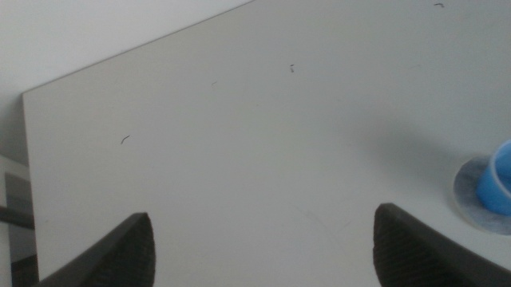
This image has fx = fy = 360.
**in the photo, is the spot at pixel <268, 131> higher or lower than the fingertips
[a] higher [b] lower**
a

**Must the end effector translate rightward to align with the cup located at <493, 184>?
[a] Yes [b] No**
a

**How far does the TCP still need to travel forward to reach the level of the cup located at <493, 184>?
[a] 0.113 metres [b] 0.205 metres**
b

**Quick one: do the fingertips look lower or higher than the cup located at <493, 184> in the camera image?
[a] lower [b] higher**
a

